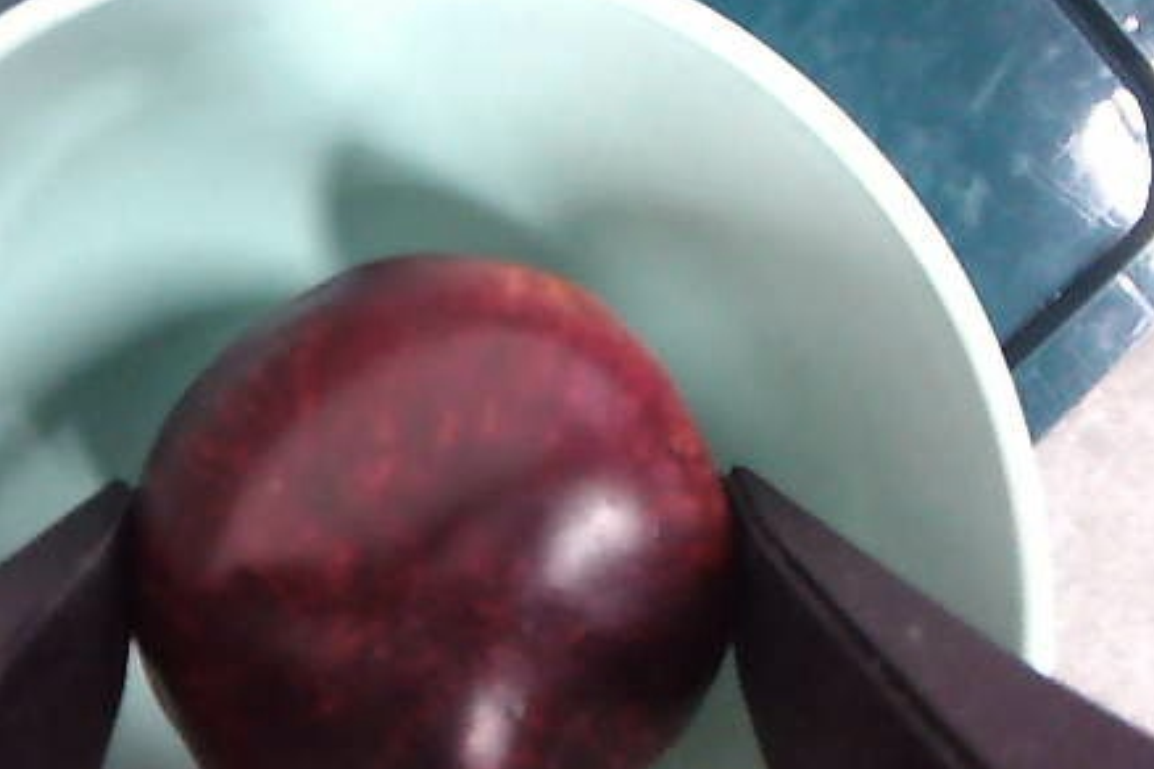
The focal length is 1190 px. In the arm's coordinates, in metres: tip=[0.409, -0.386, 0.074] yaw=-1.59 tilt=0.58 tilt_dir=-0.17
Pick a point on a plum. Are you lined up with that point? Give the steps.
Plum: pixel (430, 617)
Where the gripper would land: (445, 510)
Offset right in the image ~ -0.004 m
Offset up in the image ~ -0.007 m
Image right, in the arm's axes = (cos(yaw), sin(yaw)) = (cos(-1.59), sin(-1.59)) = (-0.019, -1.000)
Image up, in the arm's axes = (-sin(yaw), cos(yaw)) = (1.000, -0.019)
Move = offset right * image right + offset up * image up = -0.004 * (-0.019, -1.000) + (-0.007) * (1.000, -0.019) = (-0.007, 0.004) m
Target = tip + move = (0.409, -0.386) + (-0.007, 0.004) = (0.402, -0.382) m
Distance to move = sqrt((-0.007)**2 + 0.004**2) = 0.008 m
Lined up (within 0.02 m)? 0.008 < 0.02, so yes
